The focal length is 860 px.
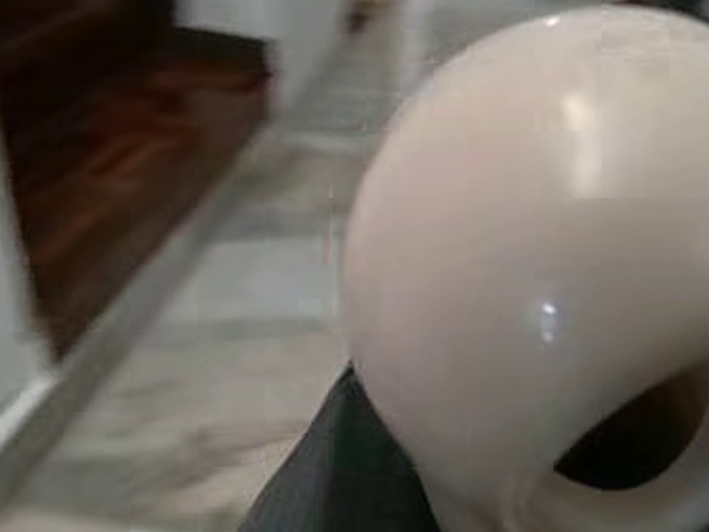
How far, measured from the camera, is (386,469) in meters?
0.069

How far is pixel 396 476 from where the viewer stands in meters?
0.068

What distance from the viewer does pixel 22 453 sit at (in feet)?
3.591

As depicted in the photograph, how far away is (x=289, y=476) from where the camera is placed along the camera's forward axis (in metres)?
0.079

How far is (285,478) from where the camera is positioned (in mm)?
80
